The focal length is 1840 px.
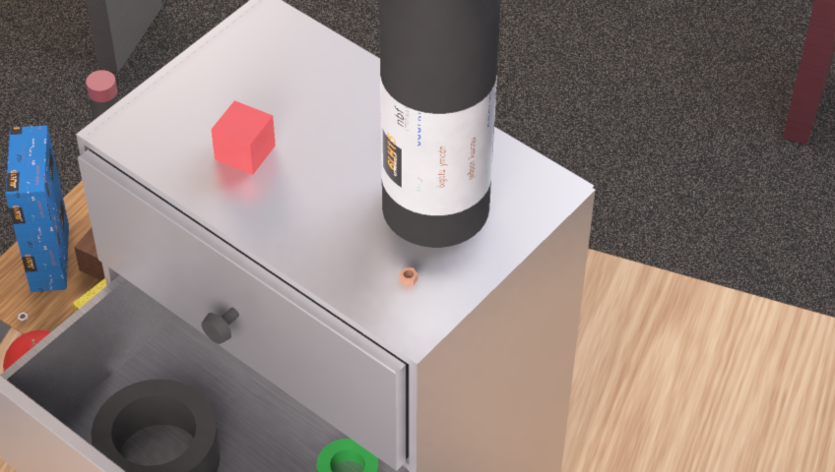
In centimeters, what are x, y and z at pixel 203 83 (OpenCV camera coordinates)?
(-18.5, -13.2, 158.7)

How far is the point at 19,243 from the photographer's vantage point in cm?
195.1

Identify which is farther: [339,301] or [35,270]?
[35,270]

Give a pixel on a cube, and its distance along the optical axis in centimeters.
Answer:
(243,137), 149.6 centimeters

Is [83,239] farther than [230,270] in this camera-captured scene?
Yes

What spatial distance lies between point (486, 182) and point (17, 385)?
483 mm

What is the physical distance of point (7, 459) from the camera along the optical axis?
1680 millimetres

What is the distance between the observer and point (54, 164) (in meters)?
1.989

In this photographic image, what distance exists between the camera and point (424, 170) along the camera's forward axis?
1.400 m

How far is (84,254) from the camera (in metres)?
2.004

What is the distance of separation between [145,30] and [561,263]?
206.8 centimetres

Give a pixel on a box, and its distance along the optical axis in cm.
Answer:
[37, 207], 191.0 cm

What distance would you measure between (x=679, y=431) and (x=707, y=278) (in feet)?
3.984

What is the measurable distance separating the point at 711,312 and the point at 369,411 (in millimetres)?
645

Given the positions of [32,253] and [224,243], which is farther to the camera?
[32,253]

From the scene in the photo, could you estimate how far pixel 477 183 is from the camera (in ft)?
4.689

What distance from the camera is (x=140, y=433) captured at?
1708 millimetres

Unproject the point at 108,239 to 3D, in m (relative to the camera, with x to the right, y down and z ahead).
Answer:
(-0.270, 0.003, 1.607)

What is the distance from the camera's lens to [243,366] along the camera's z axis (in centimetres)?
175.7
